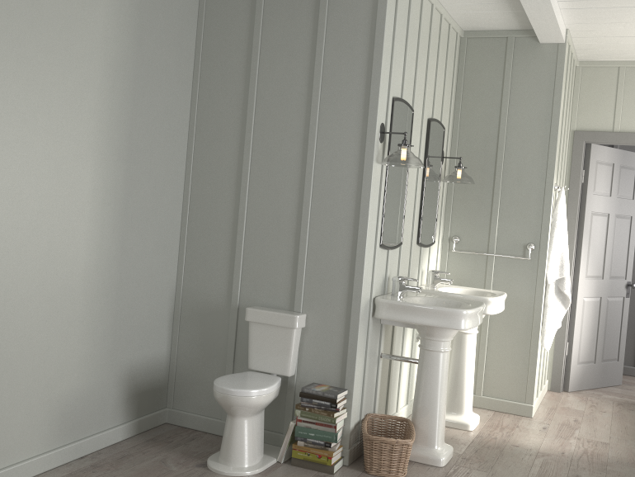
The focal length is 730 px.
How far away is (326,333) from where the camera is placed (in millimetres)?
4001

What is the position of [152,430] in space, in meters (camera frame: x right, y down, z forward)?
(-0.96, 1.11, 4.24)

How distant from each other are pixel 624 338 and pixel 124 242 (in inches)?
189

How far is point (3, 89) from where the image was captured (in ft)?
9.99

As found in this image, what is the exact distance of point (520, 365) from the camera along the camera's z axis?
532 centimetres

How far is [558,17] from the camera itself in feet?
15.4

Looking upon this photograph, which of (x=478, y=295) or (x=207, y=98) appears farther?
(x=478, y=295)

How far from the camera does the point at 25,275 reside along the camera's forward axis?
326cm

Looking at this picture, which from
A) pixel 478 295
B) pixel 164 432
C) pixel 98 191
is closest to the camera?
pixel 98 191

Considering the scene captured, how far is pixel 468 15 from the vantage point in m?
5.01

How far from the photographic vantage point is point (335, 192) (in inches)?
156

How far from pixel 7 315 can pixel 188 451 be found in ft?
4.26

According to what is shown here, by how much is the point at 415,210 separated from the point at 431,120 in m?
0.63

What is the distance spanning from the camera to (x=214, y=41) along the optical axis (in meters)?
4.27

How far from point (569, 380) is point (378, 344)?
265 centimetres

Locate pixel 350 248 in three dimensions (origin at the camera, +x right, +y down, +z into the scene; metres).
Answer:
(0.18, 0.06, 3.94)

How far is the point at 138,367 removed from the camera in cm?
412

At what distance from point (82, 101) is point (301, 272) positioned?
1.46 metres

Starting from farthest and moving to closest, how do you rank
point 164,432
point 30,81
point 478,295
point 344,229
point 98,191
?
1. point 478,295
2. point 164,432
3. point 344,229
4. point 98,191
5. point 30,81

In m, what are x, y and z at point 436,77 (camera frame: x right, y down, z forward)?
(0.80, -1.08, 4.89)

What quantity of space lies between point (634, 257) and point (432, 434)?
4.00 meters

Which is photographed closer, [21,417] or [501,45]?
[21,417]

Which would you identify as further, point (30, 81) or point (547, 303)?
point (547, 303)
